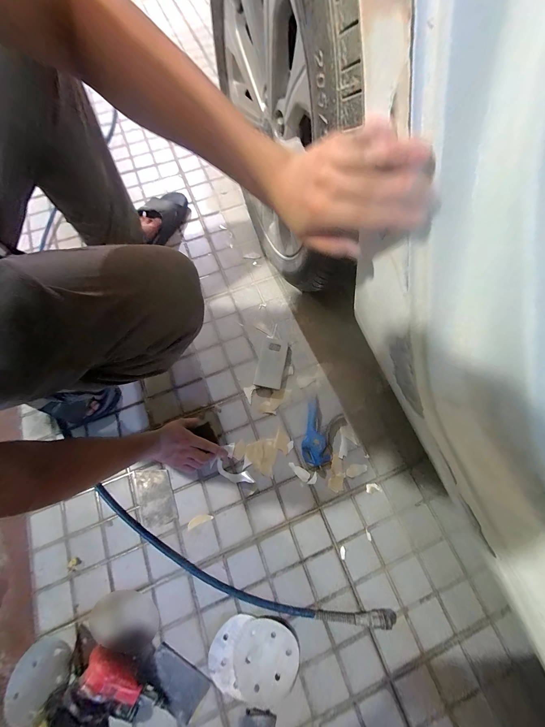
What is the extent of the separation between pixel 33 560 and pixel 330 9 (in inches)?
38.46

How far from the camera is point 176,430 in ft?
1.86

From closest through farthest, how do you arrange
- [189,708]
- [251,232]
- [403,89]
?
[403,89] < [189,708] < [251,232]

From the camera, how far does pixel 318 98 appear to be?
0.942ft

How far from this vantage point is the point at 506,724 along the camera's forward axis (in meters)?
0.44

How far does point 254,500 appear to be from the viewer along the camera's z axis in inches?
21.69

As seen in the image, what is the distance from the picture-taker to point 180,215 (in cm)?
77.3

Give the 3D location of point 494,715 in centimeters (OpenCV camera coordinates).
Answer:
(38.5, 60.8, 44.0)

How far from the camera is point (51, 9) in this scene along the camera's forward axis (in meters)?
0.24

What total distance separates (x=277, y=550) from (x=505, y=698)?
45.5cm

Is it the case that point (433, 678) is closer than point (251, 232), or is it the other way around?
point (433, 678)

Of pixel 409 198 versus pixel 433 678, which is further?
pixel 433 678

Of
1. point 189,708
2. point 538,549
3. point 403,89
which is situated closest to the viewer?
point 403,89

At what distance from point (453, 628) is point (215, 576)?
1.527 feet

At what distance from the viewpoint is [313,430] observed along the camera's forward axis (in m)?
0.59

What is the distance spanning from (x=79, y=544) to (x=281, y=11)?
945 millimetres

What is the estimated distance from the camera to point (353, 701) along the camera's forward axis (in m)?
0.44

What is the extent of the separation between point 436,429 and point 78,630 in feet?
2.41

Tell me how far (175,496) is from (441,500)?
1.879 ft

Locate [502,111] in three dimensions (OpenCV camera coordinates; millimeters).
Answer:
(149, -163, 164)

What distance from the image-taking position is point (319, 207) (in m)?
0.24

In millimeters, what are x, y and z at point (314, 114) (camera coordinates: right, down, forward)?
(50, -300, 307)

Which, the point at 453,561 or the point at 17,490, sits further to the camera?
the point at 453,561
